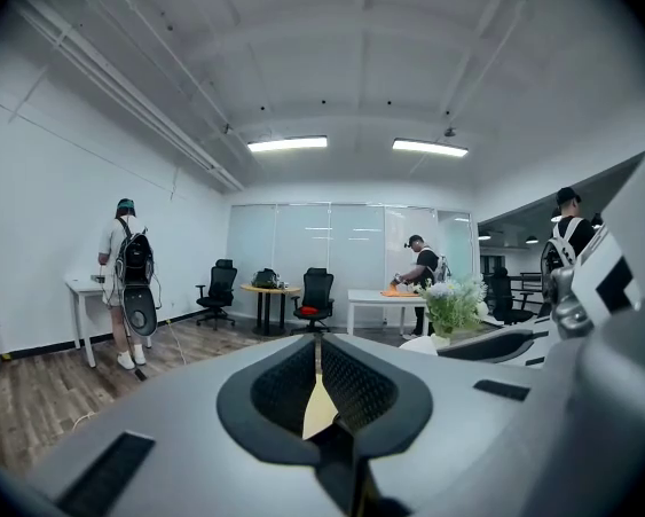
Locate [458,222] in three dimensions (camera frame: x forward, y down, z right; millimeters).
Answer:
(3339, -786, 3112)

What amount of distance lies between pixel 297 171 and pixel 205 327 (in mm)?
3637

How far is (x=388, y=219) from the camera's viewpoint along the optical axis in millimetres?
3417

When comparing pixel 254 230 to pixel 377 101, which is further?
pixel 254 230

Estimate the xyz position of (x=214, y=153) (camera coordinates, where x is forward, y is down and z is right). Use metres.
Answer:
(2.863, -2.167, -2.212)

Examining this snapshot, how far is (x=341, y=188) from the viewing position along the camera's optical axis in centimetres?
353.0

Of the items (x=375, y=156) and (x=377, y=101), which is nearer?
(x=377, y=101)

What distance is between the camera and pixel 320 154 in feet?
11.855

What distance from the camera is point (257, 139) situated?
119.82 inches

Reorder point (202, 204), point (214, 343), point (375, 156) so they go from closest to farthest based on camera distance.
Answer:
point (214, 343) → point (202, 204) → point (375, 156)

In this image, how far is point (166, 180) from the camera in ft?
6.869

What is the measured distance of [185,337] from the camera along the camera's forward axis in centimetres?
198.6

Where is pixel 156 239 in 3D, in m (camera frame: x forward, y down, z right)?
(2.055, -0.284, -2.584)

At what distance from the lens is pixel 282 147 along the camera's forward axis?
2370 mm

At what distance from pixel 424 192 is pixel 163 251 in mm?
5183

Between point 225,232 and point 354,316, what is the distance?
3356mm

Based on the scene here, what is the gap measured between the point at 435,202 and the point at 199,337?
5111 mm

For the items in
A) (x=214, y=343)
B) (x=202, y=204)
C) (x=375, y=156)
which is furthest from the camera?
(x=375, y=156)

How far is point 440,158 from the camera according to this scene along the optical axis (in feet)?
11.100

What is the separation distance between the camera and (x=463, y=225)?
10.914 ft

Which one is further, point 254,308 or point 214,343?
point 254,308

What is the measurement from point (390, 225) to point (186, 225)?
155.86 inches

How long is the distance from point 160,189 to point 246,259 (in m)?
2.098
